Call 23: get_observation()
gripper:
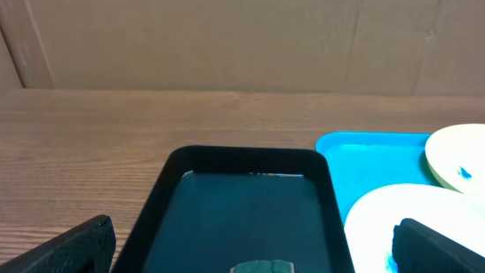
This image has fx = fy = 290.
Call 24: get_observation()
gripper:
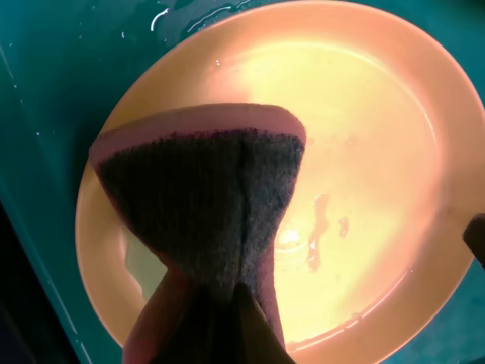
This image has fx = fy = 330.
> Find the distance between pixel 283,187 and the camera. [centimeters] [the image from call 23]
35.3 cm
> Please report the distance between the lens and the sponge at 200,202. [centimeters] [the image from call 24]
8.4 cm
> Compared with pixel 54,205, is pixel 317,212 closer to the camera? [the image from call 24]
No
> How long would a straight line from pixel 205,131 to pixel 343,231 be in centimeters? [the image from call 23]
28.6 cm
